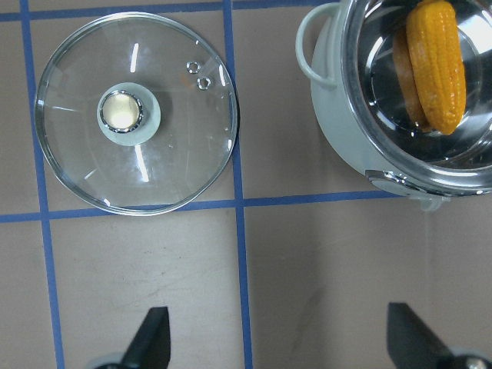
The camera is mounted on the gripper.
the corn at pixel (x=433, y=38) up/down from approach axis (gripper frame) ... up: 18.1 centimetres
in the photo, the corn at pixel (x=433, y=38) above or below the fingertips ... above
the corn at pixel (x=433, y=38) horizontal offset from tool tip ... right: 16.9 centimetres
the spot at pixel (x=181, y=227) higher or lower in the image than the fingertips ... higher
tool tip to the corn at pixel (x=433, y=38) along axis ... 20.5 centimetres
